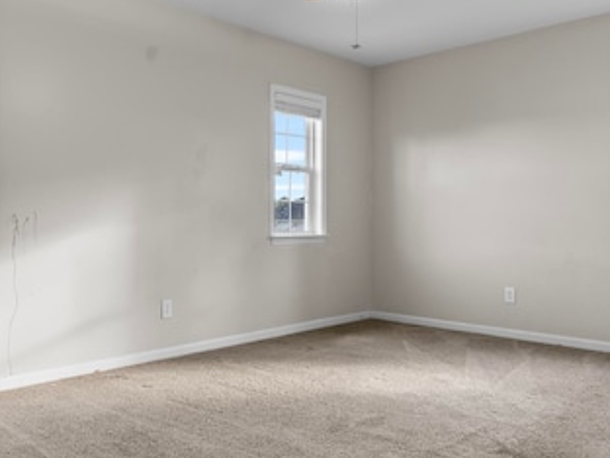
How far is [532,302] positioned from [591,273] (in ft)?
1.76

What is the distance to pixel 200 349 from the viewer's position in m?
4.80

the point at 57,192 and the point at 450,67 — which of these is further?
the point at 450,67

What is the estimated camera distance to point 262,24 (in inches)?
200

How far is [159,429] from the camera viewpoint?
302cm

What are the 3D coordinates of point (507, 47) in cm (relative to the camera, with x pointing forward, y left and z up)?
(551, -174, 157)

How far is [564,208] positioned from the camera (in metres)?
5.22

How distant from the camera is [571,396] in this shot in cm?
374

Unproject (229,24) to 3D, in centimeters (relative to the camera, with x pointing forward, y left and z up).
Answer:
(504, 63, 168)

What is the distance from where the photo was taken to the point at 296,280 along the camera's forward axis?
566 cm

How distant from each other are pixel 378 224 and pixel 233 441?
3.88m

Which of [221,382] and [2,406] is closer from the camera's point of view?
[2,406]

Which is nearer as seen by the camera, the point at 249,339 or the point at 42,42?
the point at 42,42

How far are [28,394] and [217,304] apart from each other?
5.67ft

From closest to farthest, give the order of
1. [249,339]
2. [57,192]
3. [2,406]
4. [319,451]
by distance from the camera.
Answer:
1. [319,451]
2. [2,406]
3. [57,192]
4. [249,339]

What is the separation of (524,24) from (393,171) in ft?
5.94

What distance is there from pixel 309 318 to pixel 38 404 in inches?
113

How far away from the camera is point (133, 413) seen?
325 centimetres

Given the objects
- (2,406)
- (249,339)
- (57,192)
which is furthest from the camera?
(249,339)

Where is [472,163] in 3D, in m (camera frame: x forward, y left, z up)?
(5.76, -1.51, 0.60)

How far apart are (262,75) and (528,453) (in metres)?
3.69

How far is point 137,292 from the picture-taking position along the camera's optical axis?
438 cm

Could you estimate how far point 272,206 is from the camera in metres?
5.42
